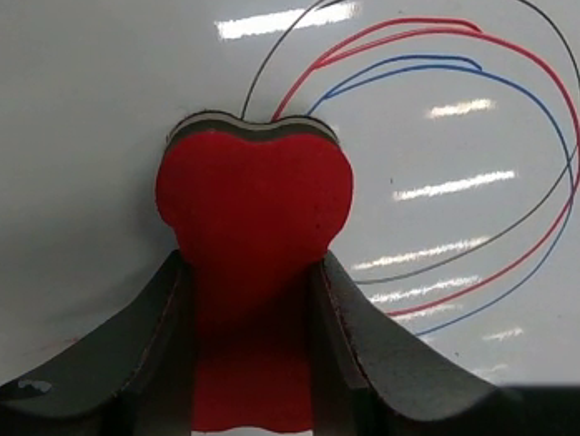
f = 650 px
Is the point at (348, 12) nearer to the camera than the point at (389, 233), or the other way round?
The point at (348, 12).
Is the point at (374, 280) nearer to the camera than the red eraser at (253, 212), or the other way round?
The red eraser at (253, 212).
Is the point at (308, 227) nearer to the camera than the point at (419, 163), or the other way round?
The point at (308, 227).
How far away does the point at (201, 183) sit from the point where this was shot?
12.1 cm.
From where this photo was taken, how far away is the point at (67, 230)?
13.3 cm.
